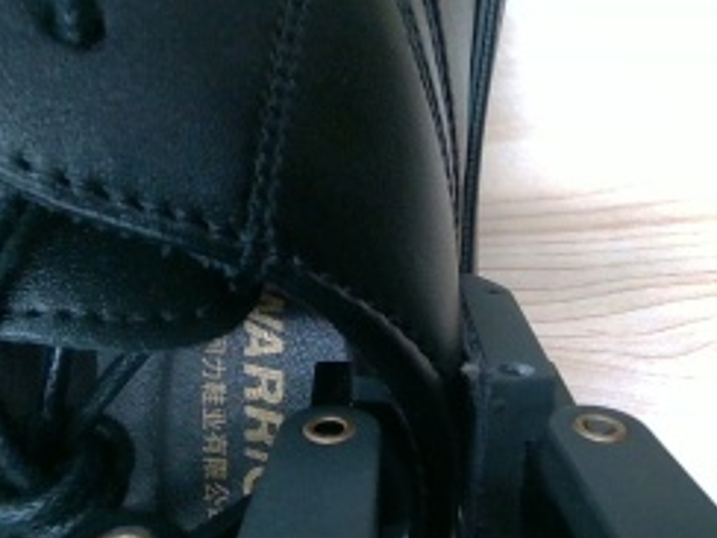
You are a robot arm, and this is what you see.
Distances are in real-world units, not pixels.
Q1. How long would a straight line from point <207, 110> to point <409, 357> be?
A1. 37 millimeters

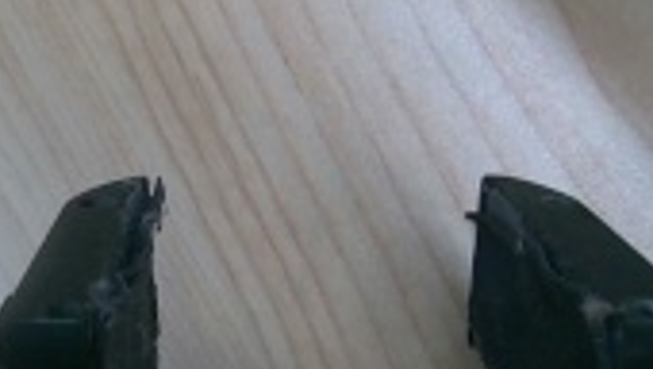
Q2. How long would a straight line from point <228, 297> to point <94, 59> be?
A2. 51 millimeters

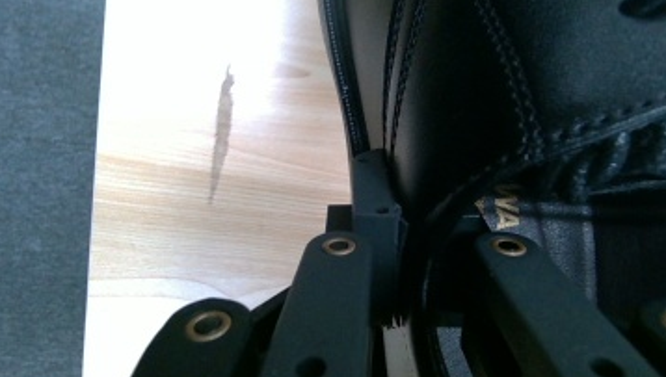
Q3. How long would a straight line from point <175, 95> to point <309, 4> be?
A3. 109 millimeters

